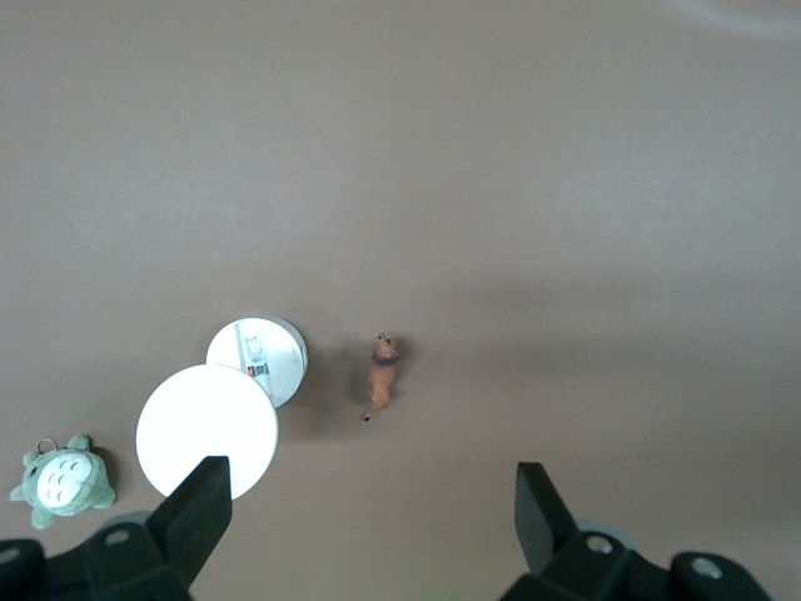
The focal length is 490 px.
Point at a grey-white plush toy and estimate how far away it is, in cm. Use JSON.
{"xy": [63, 480], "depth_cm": 57.4}
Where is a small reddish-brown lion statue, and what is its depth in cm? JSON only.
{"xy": [379, 372], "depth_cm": 56.9}
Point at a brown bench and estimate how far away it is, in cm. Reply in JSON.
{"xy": [526, 189], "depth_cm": 61.3}
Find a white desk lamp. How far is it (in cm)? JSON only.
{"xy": [205, 425], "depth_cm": 40.8}
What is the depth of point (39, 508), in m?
0.585
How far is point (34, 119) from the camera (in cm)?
57.1
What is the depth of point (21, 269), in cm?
59.3
